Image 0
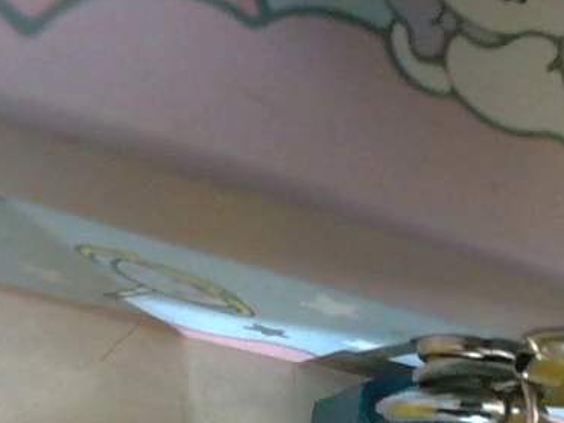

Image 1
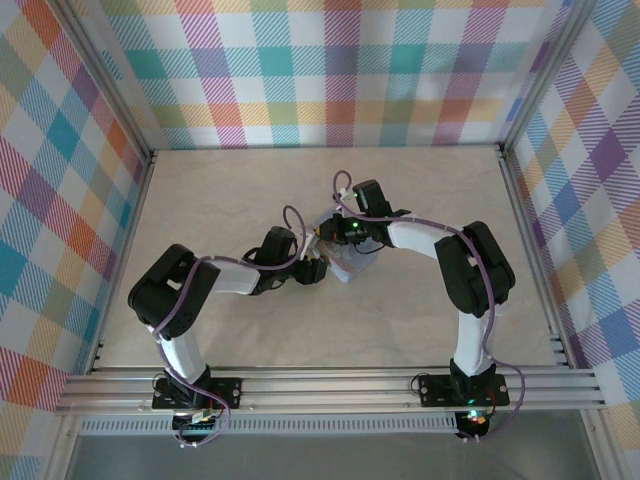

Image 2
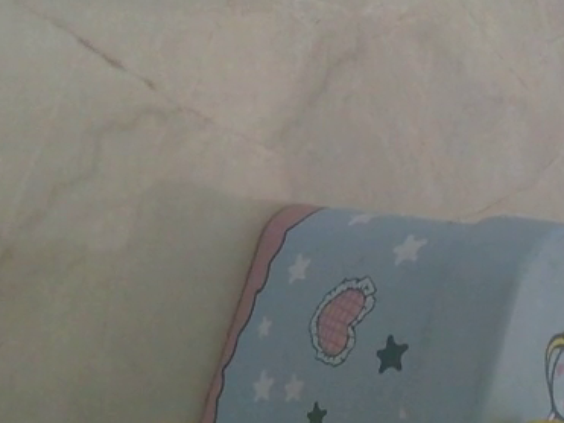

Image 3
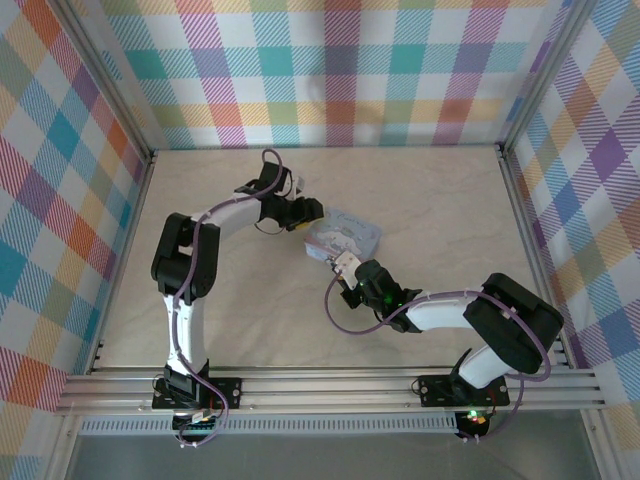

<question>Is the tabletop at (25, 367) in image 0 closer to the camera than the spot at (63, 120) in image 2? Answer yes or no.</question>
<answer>Yes.</answer>
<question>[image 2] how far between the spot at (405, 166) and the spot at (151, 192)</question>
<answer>7.7 cm.</answer>
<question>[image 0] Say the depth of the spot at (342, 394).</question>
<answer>9.2 cm.</answer>
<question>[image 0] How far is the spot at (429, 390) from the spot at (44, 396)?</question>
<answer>6.1 cm.</answer>
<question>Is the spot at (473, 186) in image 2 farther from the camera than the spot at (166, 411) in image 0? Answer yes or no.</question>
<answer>Yes.</answer>
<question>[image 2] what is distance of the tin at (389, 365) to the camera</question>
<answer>9.8 cm.</answer>
